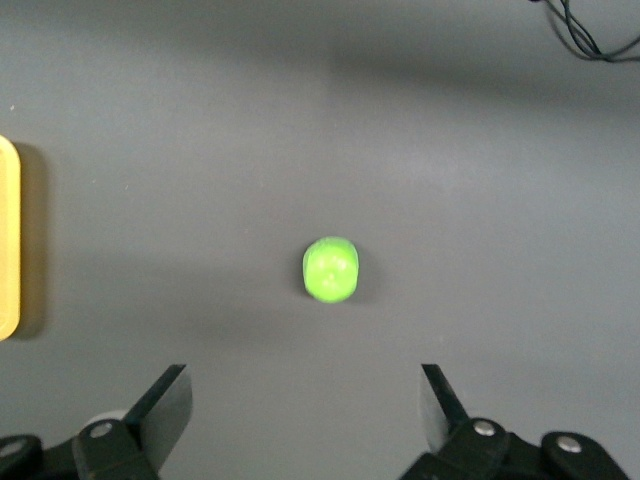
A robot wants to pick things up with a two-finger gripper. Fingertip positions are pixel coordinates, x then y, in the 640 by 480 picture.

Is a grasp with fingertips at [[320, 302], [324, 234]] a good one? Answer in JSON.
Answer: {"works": true}

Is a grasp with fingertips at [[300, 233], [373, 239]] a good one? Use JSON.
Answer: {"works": false, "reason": "slips"}

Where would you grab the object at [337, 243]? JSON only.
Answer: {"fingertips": [[296, 268], [366, 268]]}

